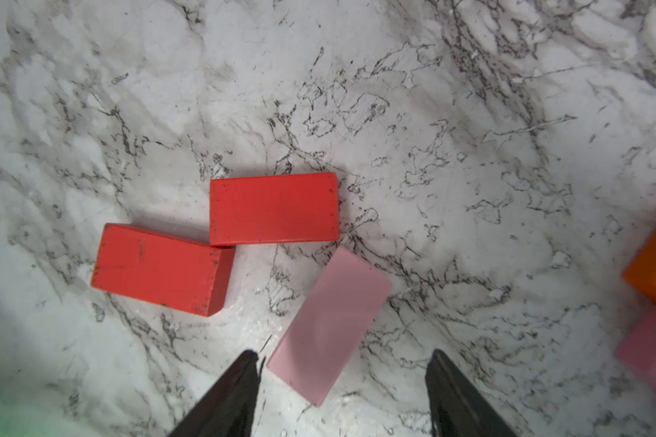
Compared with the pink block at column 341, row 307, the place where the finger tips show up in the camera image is lower.
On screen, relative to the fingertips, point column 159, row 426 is lower.
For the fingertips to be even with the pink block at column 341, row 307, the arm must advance 0.03 meters.
